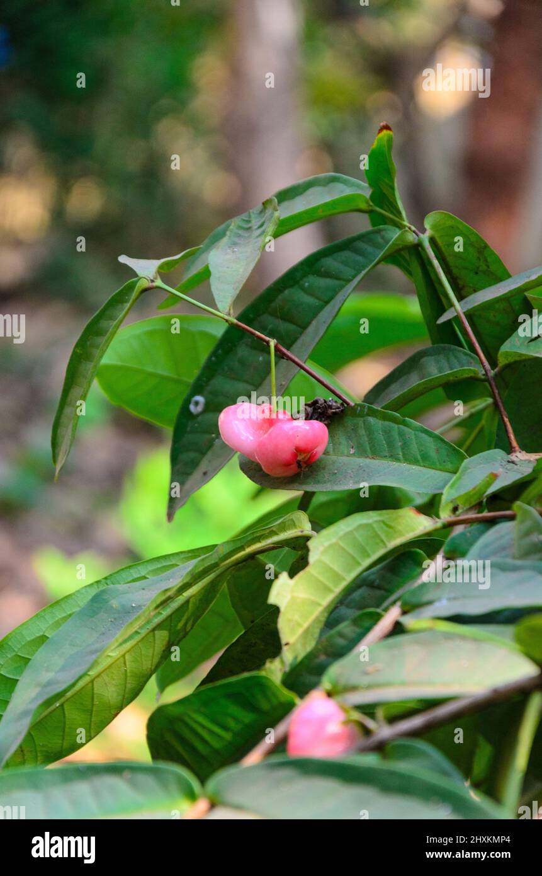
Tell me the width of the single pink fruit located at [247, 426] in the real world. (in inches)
Probably around 1.3 inches.
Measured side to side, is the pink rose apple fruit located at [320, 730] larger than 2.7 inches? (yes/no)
No.
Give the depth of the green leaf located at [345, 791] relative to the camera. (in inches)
Roughly 18.7 inches from the viewpoint.
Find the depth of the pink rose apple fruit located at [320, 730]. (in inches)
The pink rose apple fruit located at [320, 730] sits about 19.8 inches away.
